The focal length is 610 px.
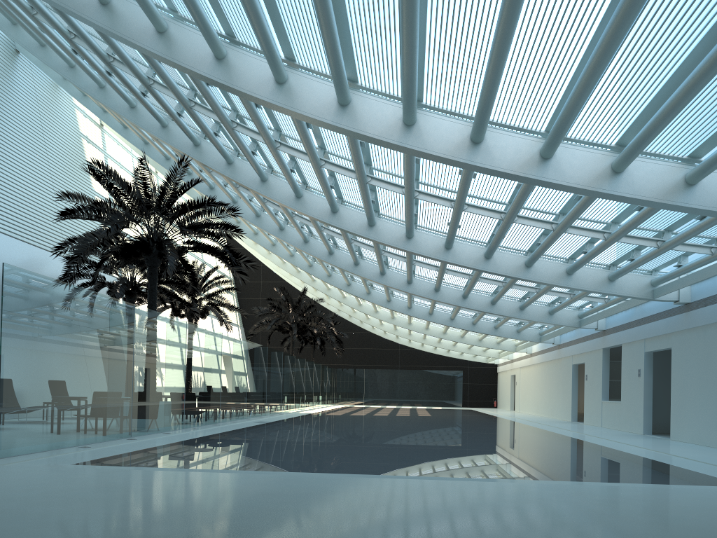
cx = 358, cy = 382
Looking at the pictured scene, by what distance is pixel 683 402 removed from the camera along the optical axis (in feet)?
46.7

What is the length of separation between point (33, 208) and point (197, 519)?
2030 centimetres

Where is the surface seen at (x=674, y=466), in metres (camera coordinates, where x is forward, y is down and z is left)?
(9.44, 1.30, -4.89)

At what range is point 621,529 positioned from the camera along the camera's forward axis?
4694mm

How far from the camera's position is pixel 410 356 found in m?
45.3

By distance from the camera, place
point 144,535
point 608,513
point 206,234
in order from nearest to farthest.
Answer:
point 144,535 → point 608,513 → point 206,234

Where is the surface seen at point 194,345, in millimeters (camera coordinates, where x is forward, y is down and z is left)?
(15529, -957, 4177)

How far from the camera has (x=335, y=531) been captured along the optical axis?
4.42 metres

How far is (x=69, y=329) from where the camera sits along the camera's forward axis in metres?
9.85

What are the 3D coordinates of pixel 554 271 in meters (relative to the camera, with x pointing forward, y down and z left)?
(14.24, -2.59, -4.58)

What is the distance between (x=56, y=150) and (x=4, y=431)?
19.0m

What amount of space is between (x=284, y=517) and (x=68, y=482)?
2.87 metres

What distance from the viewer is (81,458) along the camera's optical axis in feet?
28.8

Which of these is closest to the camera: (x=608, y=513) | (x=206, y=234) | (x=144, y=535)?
(x=144, y=535)

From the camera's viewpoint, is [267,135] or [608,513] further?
[267,135]

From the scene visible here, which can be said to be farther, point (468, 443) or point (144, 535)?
point (468, 443)

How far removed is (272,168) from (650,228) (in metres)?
8.68

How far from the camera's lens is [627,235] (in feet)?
36.8

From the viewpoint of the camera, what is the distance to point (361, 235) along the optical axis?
14633mm

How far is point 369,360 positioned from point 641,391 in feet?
97.3

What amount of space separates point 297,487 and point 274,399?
18.6 metres

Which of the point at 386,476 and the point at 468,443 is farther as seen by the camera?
the point at 468,443

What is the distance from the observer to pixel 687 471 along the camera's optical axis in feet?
29.3
